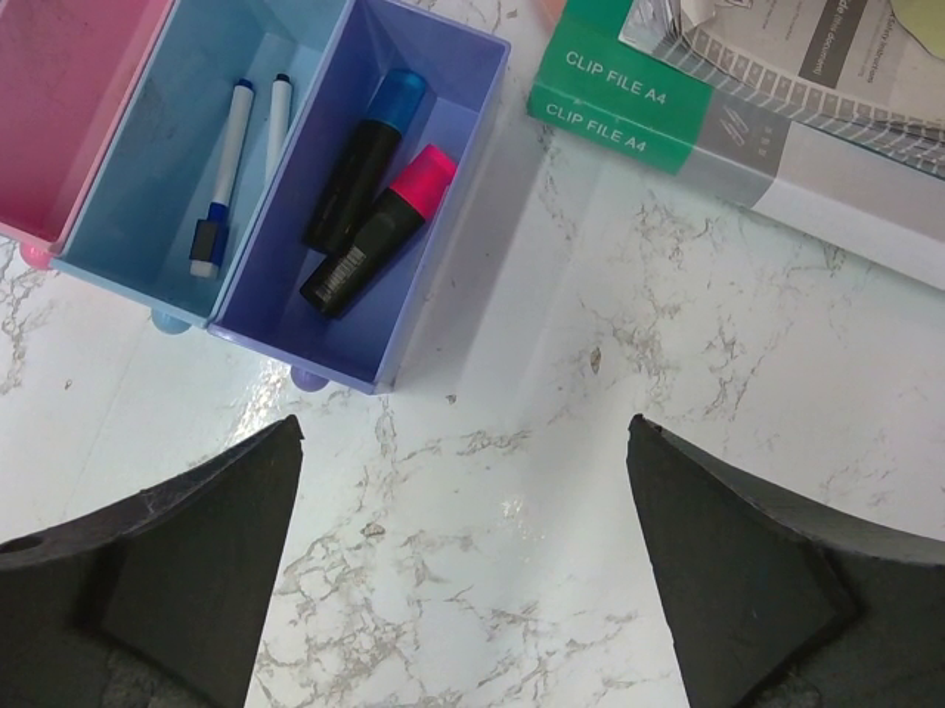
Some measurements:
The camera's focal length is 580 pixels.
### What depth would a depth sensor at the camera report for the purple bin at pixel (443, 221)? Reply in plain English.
Its depth is about 26.3 cm.

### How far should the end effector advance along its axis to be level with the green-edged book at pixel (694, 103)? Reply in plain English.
The green-edged book at pixel (694, 103): 19.3 cm.

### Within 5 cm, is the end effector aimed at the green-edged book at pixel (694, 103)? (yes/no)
no

